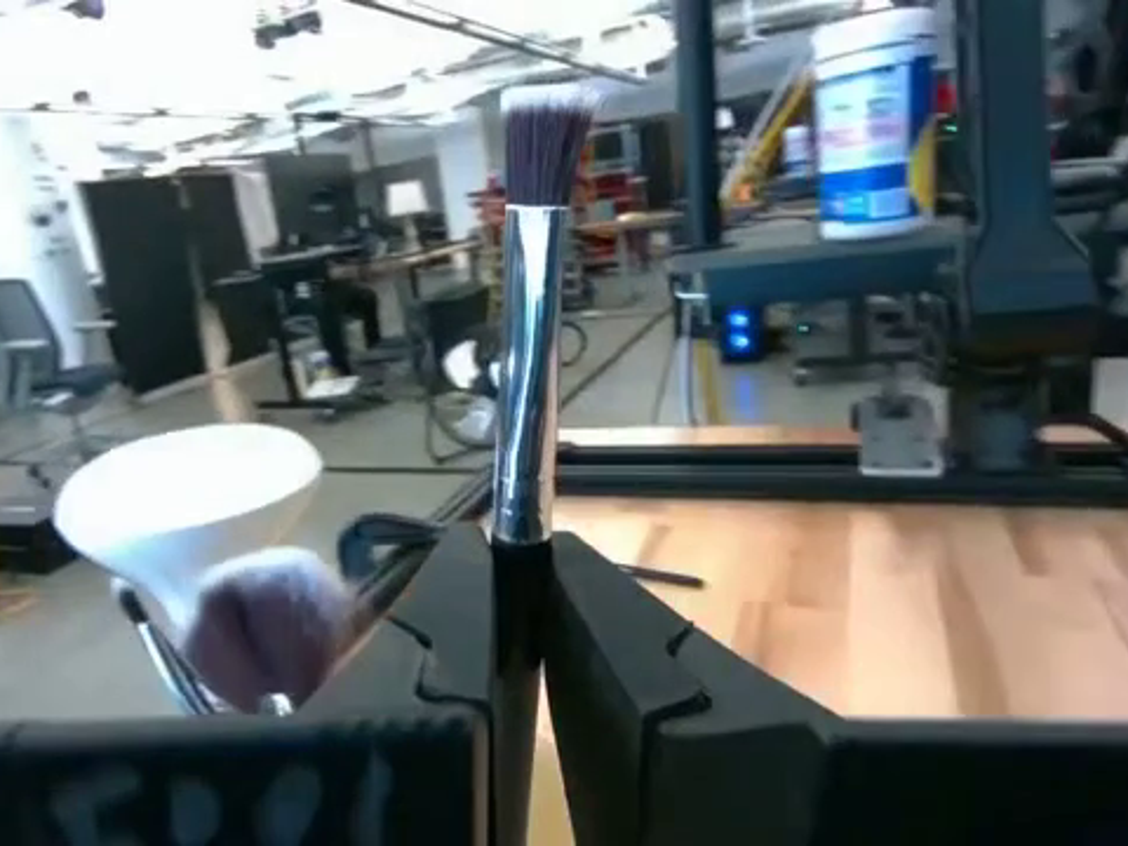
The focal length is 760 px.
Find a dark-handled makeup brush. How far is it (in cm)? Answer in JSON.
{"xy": [546, 109], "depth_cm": 8.1}
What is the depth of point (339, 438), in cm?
380.4
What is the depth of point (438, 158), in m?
5.119
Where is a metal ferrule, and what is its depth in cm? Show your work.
Location: (534, 222)
Edges: (518, 544), (538, 209)
Span in the image = √((538 - 518)² + (544 - 209)²) = 336 px
True span ≈ 4.0 cm
Distance from the camera = focal length · true span / span in the image = 760 · 4.0 / 336 = 9.0 cm
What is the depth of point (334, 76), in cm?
500.4
